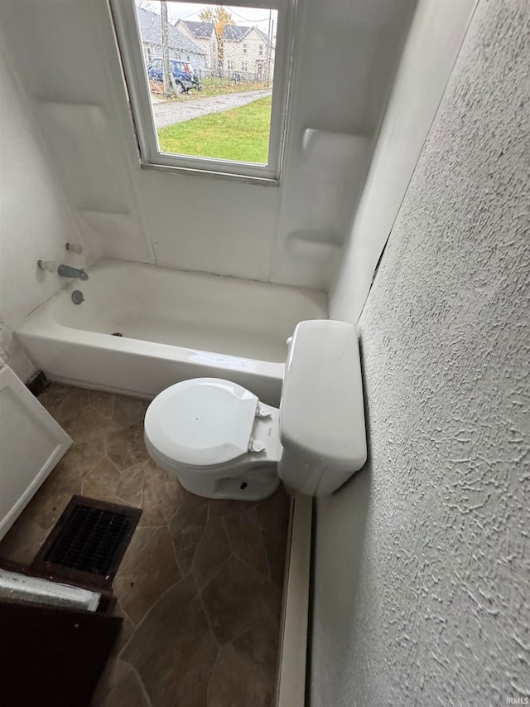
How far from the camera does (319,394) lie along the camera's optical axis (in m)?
0.72

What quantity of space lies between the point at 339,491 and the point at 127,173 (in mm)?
1644

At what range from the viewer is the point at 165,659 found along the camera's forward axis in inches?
36.8

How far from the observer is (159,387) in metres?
1.47

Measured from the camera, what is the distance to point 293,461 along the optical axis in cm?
73

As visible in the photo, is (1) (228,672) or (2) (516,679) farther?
(1) (228,672)

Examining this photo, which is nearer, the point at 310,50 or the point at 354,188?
the point at 310,50

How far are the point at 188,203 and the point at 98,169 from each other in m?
0.44

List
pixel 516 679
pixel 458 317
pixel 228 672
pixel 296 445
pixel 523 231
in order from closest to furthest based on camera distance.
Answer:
pixel 516 679
pixel 523 231
pixel 458 317
pixel 296 445
pixel 228 672

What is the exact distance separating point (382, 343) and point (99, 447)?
1331 mm

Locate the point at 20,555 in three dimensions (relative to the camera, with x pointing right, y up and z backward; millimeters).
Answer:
(-879, -726, -1096)

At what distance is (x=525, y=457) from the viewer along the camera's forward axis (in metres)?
0.23

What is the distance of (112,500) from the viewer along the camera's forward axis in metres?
1.24

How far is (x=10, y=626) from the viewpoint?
0.58 metres

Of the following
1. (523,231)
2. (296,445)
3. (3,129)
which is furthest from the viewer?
(3,129)

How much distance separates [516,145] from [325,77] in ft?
3.67

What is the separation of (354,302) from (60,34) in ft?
4.86

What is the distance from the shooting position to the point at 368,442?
24.8 inches

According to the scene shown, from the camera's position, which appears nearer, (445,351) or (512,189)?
(512,189)

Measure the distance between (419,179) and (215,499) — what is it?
1.27 metres

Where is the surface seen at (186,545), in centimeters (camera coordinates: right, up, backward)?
(-29, -72, -115)

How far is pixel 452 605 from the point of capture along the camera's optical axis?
0.29 m

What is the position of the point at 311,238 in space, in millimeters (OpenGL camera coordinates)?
(238, 586, -1553)
